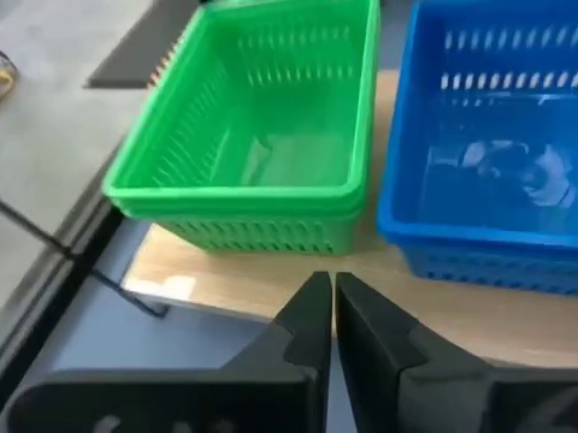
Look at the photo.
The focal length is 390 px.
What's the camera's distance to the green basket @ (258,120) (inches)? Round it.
11 inches

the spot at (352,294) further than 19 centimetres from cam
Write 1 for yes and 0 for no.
0

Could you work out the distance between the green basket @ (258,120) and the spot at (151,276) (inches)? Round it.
5 inches

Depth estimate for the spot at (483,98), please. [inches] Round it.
9 inches

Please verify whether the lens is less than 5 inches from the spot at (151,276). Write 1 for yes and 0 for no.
0

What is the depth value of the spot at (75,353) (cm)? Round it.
26 centimetres

